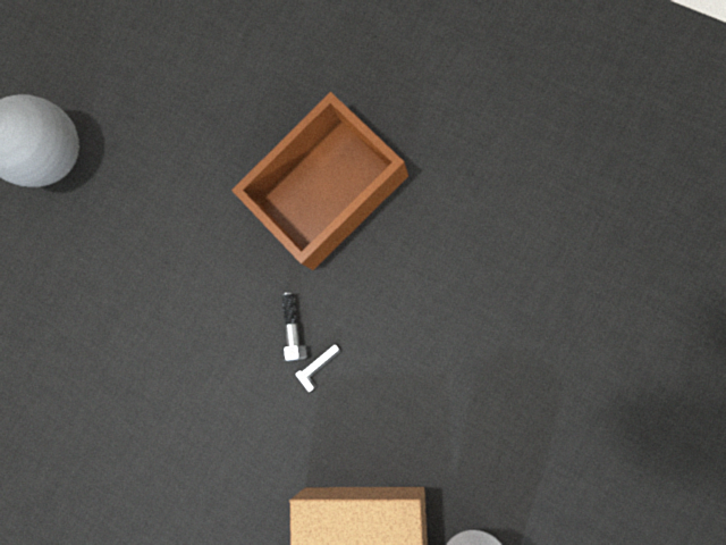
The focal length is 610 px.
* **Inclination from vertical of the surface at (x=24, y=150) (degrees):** 47
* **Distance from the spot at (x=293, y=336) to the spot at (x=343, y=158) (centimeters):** 14.0
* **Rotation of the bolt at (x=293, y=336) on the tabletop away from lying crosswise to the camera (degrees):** 82
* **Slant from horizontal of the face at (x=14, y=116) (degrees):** 23
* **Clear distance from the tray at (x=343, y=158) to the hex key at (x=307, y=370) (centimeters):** 5.7
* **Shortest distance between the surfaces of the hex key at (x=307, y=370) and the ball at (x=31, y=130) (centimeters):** 24.1
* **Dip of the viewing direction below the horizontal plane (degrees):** 78
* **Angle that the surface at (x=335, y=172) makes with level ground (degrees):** 0
